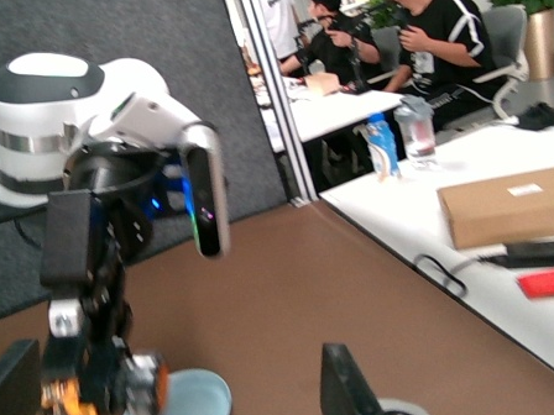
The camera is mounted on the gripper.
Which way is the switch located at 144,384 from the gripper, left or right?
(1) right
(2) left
(2)
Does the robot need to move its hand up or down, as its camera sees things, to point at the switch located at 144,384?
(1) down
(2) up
(1)
